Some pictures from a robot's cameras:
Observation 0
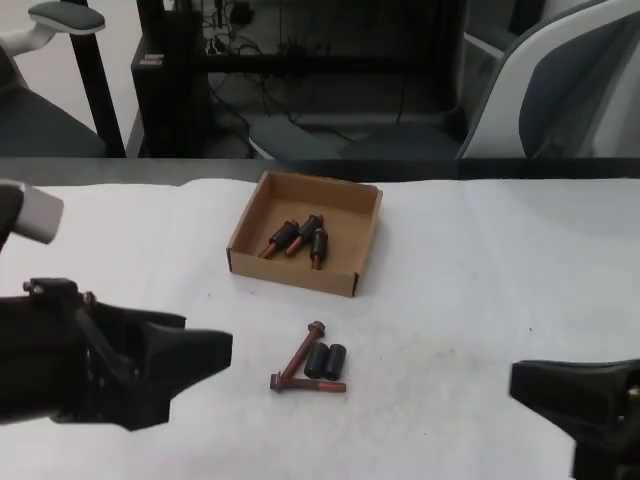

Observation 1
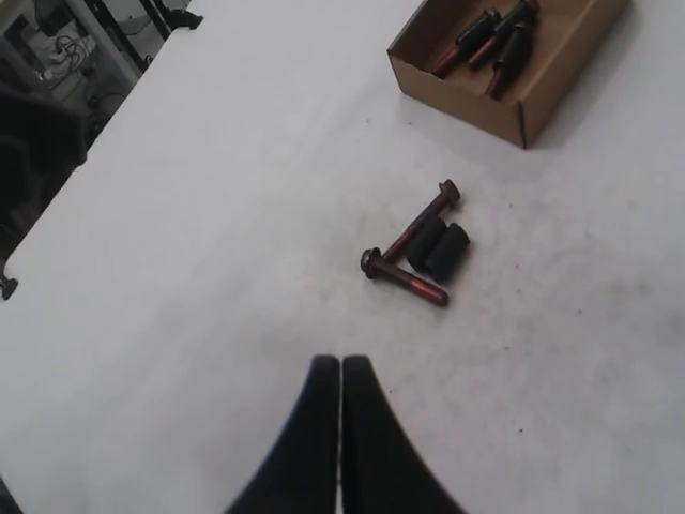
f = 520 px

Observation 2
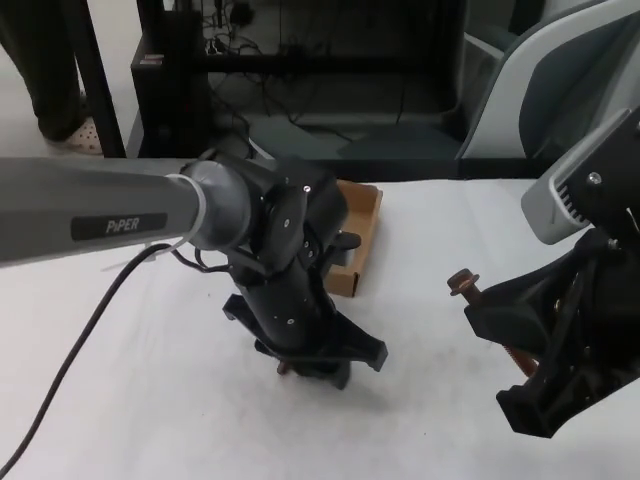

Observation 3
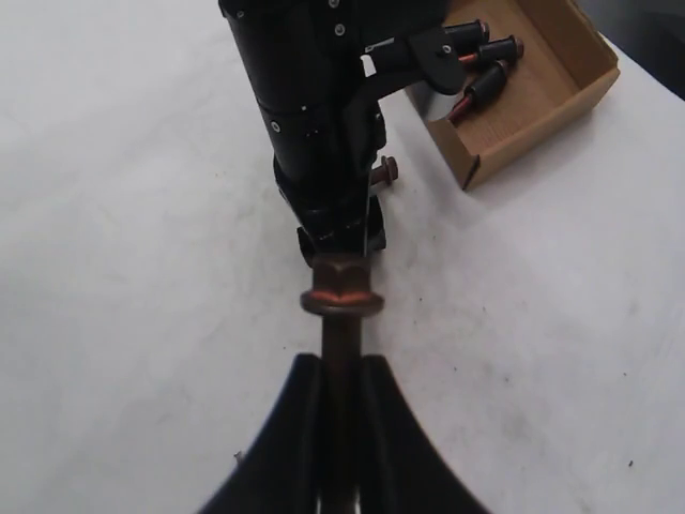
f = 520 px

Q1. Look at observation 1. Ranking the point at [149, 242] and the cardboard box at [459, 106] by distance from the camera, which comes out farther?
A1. point at [149, 242]

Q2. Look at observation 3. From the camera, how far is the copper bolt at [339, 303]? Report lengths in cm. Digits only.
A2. 11.3

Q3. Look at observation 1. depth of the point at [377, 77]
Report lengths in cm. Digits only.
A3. 42.5

